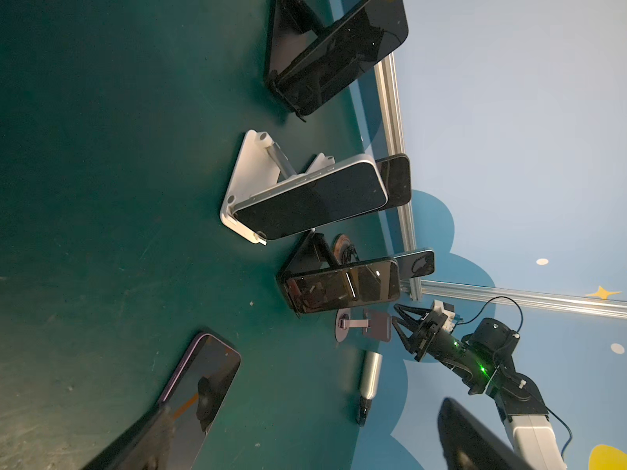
Give the 3D distance separating the flat phone at (200, 386) and the spot at (109, 178).
around 19.0 cm
Depth to the spot at (503, 203), please.
around 65.7 cm
From where the camera stands, is the spot at (515, 362) or the flat phone at (200, 386) closer?
the flat phone at (200, 386)
Check which of the spot at (317, 27) and the spot at (528, 150) is farther from the camera.
the spot at (528, 150)
Find the distance between the spot at (109, 178) and the camera.
around 18.7 cm
